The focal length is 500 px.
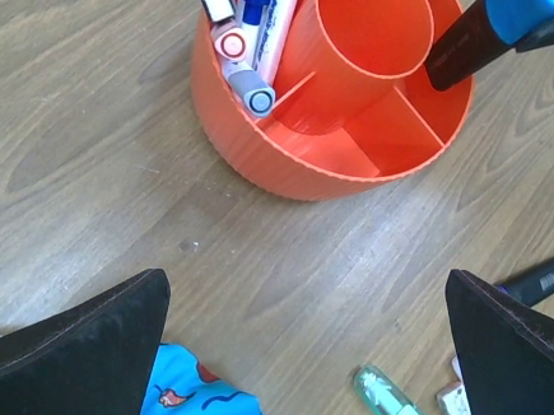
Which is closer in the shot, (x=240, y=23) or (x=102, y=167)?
(x=240, y=23)

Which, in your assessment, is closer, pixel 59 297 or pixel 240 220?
pixel 59 297

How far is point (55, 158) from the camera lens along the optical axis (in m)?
0.29

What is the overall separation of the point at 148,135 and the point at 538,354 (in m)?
0.27

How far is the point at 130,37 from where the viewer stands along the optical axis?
0.32 meters

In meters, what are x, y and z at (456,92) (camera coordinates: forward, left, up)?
(0.278, -0.103, 0.066)

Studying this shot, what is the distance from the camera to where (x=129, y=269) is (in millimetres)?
296

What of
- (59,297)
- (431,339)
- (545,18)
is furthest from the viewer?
(431,339)

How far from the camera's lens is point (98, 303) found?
0.12 metres

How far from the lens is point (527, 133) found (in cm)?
39.9

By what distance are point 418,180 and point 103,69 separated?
222 mm

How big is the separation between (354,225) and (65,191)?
180mm

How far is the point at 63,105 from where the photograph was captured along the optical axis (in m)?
0.30

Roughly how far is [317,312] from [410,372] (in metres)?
0.08

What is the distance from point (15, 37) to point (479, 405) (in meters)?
0.30

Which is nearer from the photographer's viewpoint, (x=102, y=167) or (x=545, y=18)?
(x=545, y=18)

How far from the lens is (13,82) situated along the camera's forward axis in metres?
0.29

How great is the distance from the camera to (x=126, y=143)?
30.7cm

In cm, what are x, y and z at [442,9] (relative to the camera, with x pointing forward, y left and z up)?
(28.3, -9.6, 11.5)

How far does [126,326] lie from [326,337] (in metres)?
0.22

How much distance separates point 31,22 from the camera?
302 millimetres

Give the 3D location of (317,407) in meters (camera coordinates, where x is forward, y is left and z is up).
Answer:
(0.315, -0.026, -0.129)

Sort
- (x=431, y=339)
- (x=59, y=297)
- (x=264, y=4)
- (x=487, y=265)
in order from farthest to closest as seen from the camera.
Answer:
1. (x=487, y=265)
2. (x=431, y=339)
3. (x=59, y=297)
4. (x=264, y=4)
